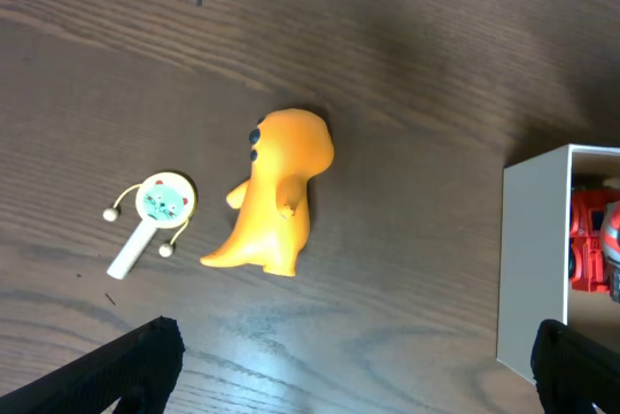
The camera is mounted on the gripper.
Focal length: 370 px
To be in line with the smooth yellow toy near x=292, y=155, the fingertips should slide 47 mm left.
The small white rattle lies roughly 293 mm from the fingertips.
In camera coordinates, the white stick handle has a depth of 327 mm.
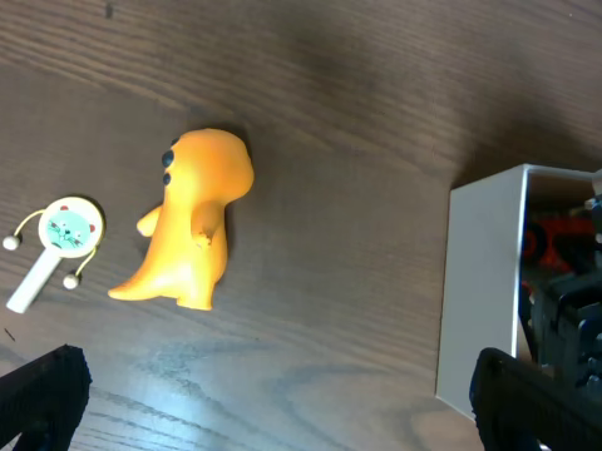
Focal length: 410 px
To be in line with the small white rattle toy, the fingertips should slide 167 mm left.
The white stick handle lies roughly 297 mm from the fingertips.
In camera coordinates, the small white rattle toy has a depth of 335 mm.
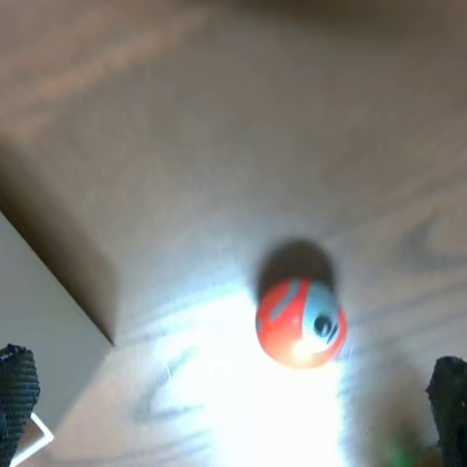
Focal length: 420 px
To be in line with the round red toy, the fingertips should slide 42 mm right.
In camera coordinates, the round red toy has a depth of 252 mm.
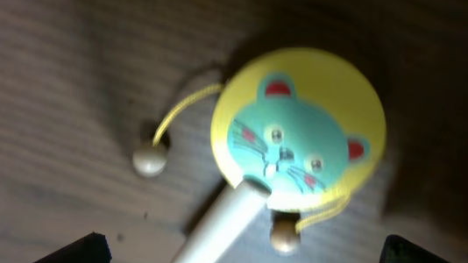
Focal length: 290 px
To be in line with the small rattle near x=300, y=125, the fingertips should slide 17 mm right.
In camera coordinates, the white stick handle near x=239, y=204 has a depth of 95 mm.
